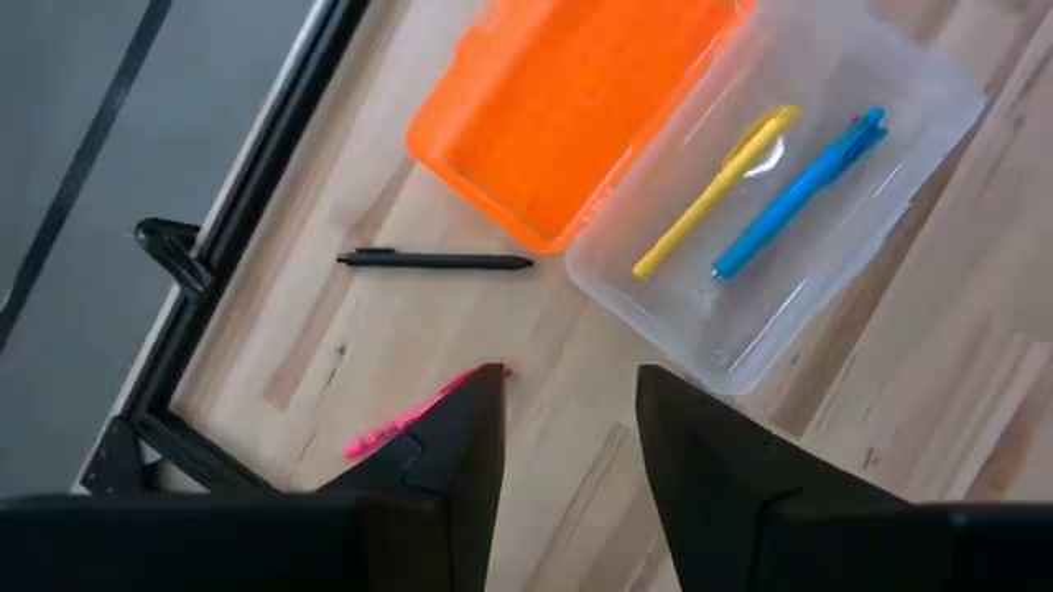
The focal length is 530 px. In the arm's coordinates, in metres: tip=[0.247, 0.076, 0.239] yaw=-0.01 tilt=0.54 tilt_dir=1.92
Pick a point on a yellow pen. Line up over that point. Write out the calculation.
Yellow pen: pixel (713, 194)
Spot straight below the gripper: (626, 385)
Offset right in the picture ≈ 0.058 m
Offset up in the picture ≈ 0.117 m
Picture right, in the arm's axes = (cos(yaw), sin(yaw)) = (cos(-0.01), sin(-0.01)) = (1.000, -0.010)
Picture up, in the arm's axes = (-sin(yaw), cos(yaw)) = (0.010, 1.000)
Move = offset right × picture right + offset up × picture up = 0.058 × (1.000, -0.010) + 0.117 × (0.010, 1.000) = (0.059, 0.116) m
Goal = tip + move = (0.247, 0.076) + (0.059, 0.116) = (0.306, 0.192) m
Length of the move = √(0.059² + 0.116²) = 0.130 m
Lined up already (within 0.02 m)? 0.130 ≥ 0.02, so no
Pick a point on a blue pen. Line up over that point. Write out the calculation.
Blue pen: pixel (800, 191)
Spot straight below the gripper: (626, 385)
Offset right in the picture ≈ 0.107 m
Offset up in the picture ≈ 0.114 m
Picture right, in the arm's axes = (cos(yaw), sin(yaw)) = (cos(-0.01), sin(-0.01)) = (1.000, -0.010)
Picture up, in the arm's axes = (-sin(yaw), cos(yaw)) = (0.010, 1.000)
Move = offset right × picture right + offset up × picture up = 0.107 × (1.000, -0.010) + 0.114 × (0.010, 1.000) = (0.108, 0.113) m
Goal = tip + move = (0.247, 0.076) + (0.108, 0.113) = (0.355, 0.189) m
Length of the move = √(0.108² + 0.113²) = 0.156 m
Lined up already (within 0.02 m)? 0.156 ≥ 0.02, so no
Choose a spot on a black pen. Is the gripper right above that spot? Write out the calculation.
Black pen: pixel (436, 259)
Spot straight below the gripper: (626, 385)
Offset right in the picture ≈ -0.126 m
Offset up in the picture ≈ 0.087 m
Picture right, in the arm's axes = (cos(yaw), sin(yaw)) = (cos(-0.01), sin(-0.01)) = (1.000, -0.010)
Picture up, in the arm's axes = (-sin(yaw), cos(yaw)) = (0.010, 1.000)
Move = offset right × picture right + offset up × picture up = -0.126 × (1.000, -0.010) + 0.087 × (0.010, 1.000) = (-0.125, 0.088) m
Goal = tip + move = (0.247, 0.076) + (-0.125, 0.088) = (0.122, 0.164) m
Length of the move = √((-0.125)² + 0.088²) = 0.153 m
Lined up (within 0.02 m)? 0.153 ≥ 0.02, so no
